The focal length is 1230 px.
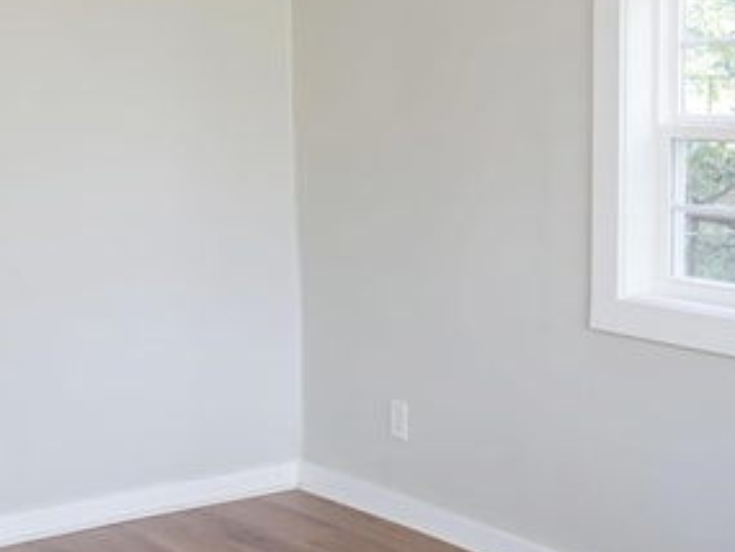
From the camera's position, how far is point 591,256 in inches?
136

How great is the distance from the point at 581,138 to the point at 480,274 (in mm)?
552

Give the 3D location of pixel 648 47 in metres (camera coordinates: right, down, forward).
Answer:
(0.73, -0.60, 3.35)

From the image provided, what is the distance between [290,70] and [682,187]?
153 centimetres

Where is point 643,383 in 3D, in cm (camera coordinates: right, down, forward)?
(71, 28, 339)

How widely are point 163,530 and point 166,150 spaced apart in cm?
127

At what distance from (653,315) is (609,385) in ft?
0.86

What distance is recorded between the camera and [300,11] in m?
4.28

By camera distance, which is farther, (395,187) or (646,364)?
(395,187)

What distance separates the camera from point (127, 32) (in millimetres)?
3982

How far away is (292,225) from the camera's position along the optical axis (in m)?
4.41

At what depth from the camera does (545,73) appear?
139 inches

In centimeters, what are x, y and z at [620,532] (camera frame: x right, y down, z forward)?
(67, 69, 349)

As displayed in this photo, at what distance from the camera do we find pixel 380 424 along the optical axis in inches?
166

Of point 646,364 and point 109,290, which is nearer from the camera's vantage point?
point 646,364

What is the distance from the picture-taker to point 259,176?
14.2 ft

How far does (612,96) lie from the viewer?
334cm

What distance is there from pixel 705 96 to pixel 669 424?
845 millimetres

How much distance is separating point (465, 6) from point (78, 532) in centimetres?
208

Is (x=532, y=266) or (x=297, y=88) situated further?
(x=297, y=88)

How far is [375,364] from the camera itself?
4199 mm
